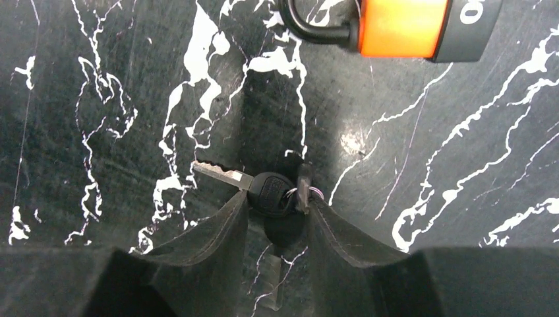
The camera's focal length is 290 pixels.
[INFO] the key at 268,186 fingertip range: 9 millimeters
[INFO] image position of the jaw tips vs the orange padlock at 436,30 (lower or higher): lower
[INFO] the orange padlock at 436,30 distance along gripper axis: 11 millimeters
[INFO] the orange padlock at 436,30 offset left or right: 60 millimeters right
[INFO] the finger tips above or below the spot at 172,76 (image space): below
